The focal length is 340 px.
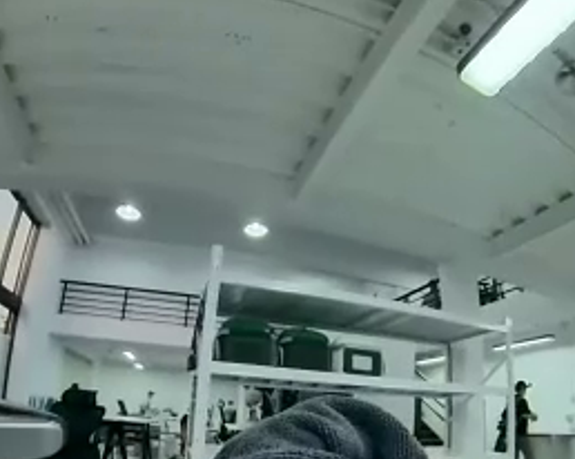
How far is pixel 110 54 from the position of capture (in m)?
1.69

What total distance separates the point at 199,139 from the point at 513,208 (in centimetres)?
245.9

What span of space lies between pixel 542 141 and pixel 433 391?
1.73m

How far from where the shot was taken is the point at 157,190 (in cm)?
236.3

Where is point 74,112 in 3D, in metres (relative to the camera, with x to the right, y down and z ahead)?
(-1.294, -0.816, 1.996)

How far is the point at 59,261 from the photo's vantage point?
6.91 metres

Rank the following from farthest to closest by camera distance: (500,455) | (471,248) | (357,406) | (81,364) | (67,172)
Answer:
(81,364) → (471,248) → (67,172) → (500,455) → (357,406)

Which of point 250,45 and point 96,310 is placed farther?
point 96,310

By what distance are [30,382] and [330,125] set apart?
7.13 meters

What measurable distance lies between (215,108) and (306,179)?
72.1 cm

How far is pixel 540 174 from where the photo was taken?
2.24 meters

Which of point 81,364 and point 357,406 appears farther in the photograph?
point 81,364

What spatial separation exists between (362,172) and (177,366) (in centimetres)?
620.3

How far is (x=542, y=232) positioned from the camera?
2.51 m

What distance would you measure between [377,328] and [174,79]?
1.99m

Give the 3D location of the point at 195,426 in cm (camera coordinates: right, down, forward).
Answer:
(-38.6, 78.6, 117.8)

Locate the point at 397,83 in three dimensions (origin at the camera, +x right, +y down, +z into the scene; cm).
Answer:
(58.2, -80.8, 185.9)

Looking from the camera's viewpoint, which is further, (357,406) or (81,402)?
(81,402)

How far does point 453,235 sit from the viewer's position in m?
2.94

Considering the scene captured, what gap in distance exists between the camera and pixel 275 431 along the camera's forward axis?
0.09 meters

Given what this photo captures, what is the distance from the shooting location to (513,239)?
9.138 feet

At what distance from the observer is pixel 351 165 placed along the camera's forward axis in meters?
2.46

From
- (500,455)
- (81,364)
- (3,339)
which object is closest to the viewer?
(500,455)
